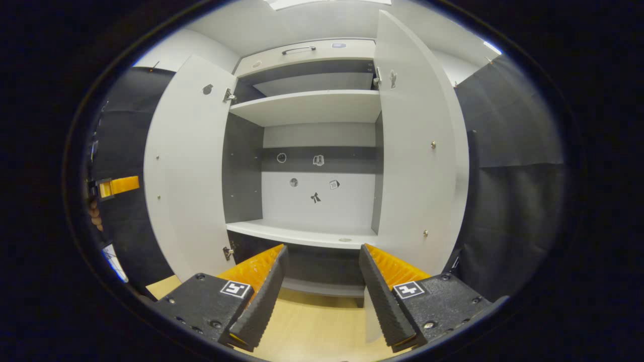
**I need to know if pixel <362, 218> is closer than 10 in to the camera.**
No.

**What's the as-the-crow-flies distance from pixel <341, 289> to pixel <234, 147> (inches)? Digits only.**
17.6

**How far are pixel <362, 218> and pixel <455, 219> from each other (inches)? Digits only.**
14.7

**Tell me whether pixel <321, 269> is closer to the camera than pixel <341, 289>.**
No.

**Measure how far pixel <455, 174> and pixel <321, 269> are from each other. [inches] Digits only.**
16.0

